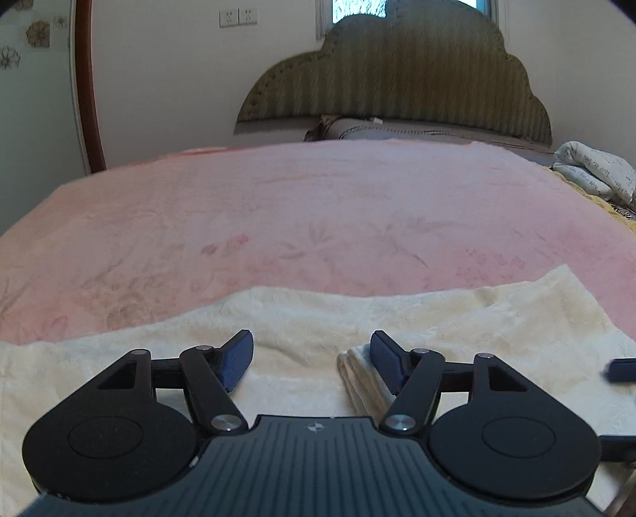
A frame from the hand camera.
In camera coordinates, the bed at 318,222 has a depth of 0.338 m.
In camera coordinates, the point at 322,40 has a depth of 1.178 m.
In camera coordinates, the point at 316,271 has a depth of 0.265 m.
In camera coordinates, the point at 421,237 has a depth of 0.316 m.
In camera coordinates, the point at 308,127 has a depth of 1.392 m.
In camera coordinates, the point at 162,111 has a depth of 1.214 m.
